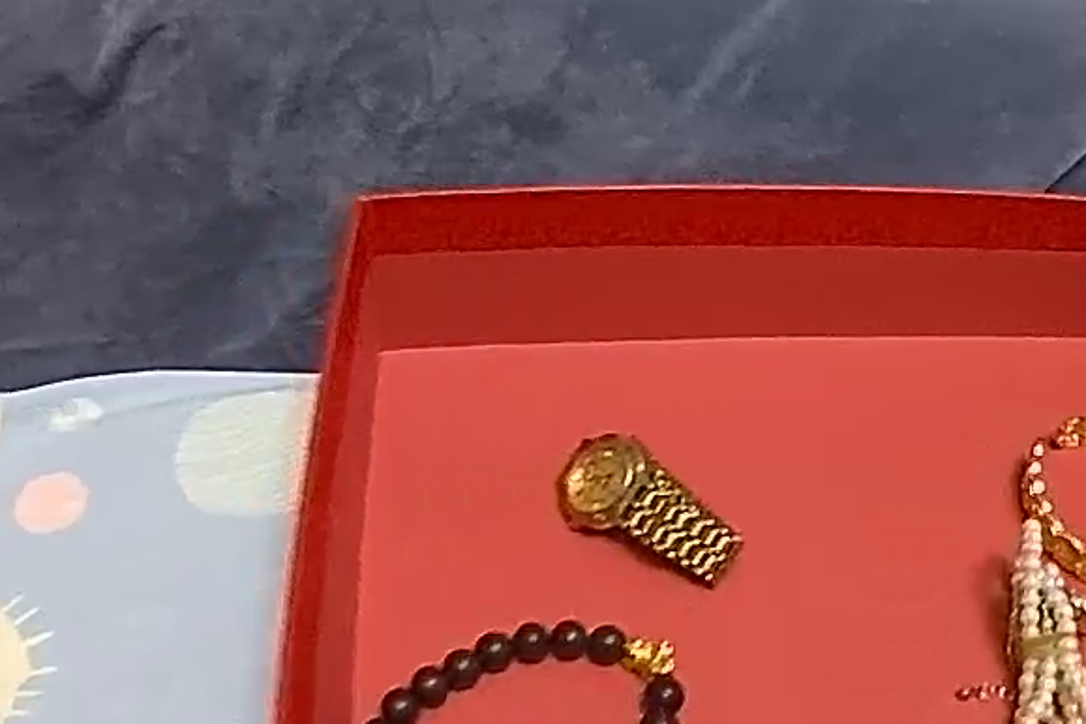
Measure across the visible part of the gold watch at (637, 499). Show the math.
Actual size ≈ 4.7 cm
Edges: (564, 463), (739, 550)
Size in the image = sqrt((739 - 564)^2 + (550 - 463)^2) = 195 px
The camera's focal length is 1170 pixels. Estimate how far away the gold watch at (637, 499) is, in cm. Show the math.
Distance from the camera = focal length * actual size / size in the image = 1170 * 4.7 / 195 = 28.2 cm
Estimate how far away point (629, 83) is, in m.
0.648
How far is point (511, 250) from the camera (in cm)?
29.4
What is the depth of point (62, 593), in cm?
24.0
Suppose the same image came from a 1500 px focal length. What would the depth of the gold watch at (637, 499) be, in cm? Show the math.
Distance from the camera = focal length * actual size / size in the image = 1500 * 4.7 / 195 = 36.2 cm
